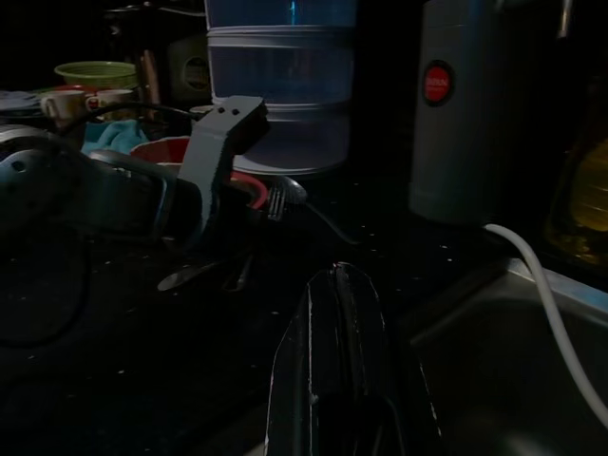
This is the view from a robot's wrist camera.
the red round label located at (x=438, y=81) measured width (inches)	1
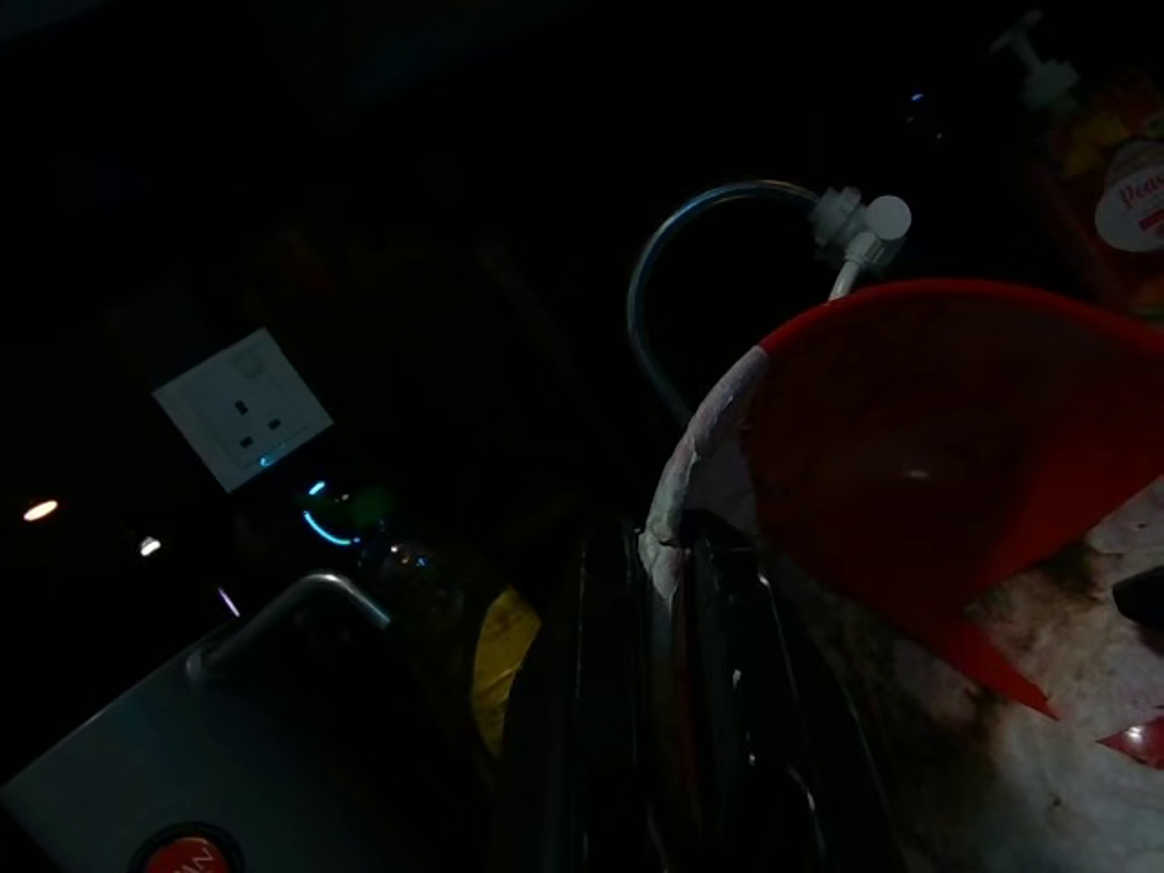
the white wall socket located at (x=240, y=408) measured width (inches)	3
